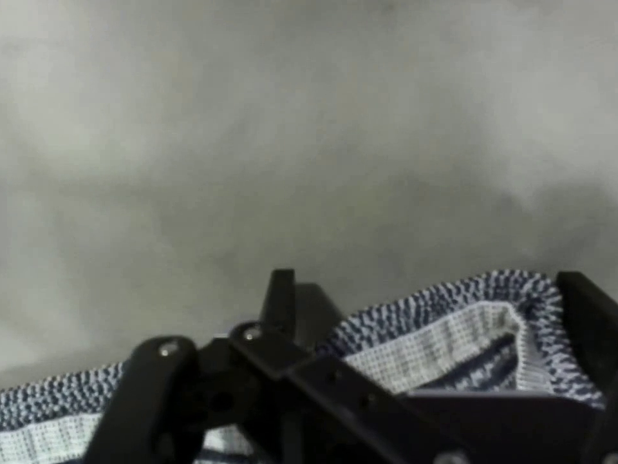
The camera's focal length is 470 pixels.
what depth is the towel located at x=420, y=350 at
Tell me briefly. Somewhere near 15.6cm.
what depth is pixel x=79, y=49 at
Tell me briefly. Somewhere near 16.3cm.
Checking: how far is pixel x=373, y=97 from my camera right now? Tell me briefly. Somewhere near 16.0cm.
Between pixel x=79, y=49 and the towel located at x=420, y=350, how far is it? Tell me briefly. Somewhere around 15.2cm.
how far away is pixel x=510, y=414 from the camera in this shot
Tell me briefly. Somewhere near 8.8cm.
